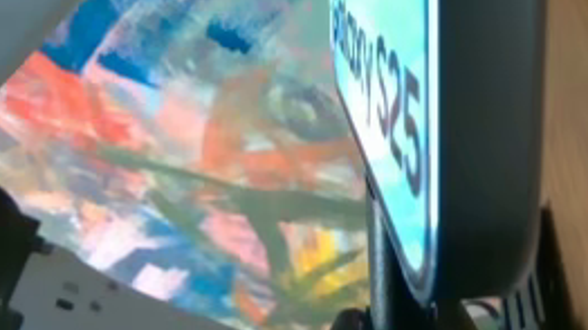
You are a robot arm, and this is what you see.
camera to the point at <155, 88> distance pls
Options: 61.2 in | 16.7 in | 25.7 in | 39.7 in
Answer: 39.7 in
From where this photo was taken, how far away is the point at <120, 324>?
Options: 10.2 in | 14.4 in
Answer: 14.4 in
i need the depth for the point at <52, 12>
Options: 9.1 in | 16.0 in
Answer: 9.1 in
From the camera's point of view, which is nearer: the point at <308, 142> or the point at <88, 301>?
Options: the point at <88, 301> | the point at <308, 142>
Answer: the point at <88, 301>
What's the camera depth reading for the point at <295, 252>?
Options: 85.4 in | 29.2 in | 49.9 in
Answer: 49.9 in
